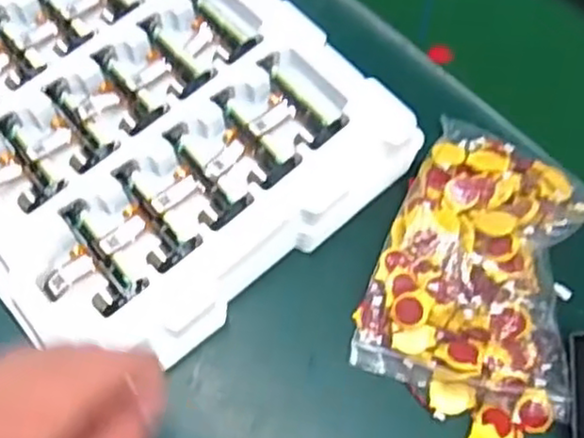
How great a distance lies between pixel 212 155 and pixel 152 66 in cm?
7.3

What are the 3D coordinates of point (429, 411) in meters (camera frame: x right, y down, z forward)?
(0.073, 0.103, 0.389)

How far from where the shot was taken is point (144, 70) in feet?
1.373

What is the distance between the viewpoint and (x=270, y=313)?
408mm

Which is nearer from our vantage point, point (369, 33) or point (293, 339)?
point (293, 339)

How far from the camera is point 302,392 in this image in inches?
15.34

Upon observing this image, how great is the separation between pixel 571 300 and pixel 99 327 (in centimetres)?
27.7

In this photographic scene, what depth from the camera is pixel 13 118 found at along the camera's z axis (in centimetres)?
40.1

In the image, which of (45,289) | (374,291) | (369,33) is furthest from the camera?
(369,33)

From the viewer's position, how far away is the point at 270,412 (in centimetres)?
38.5

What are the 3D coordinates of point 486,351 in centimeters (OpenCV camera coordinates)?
(10.4, 7.1, 39.0)

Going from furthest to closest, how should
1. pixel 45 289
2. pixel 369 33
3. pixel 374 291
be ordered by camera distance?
pixel 369 33 > pixel 374 291 > pixel 45 289

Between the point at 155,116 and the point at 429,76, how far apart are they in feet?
0.649

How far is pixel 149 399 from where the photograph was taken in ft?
0.884

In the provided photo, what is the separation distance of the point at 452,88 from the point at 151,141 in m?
0.215

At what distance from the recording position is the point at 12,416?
0.721 ft

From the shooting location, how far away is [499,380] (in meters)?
0.387

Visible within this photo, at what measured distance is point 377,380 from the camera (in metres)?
0.391

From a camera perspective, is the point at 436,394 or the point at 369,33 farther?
the point at 369,33

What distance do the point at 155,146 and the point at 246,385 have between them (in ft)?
0.483

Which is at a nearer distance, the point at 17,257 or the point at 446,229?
the point at 17,257

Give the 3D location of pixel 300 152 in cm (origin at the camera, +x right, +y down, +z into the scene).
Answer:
(0.4, -4.0, 39.5)

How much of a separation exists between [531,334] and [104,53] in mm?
306
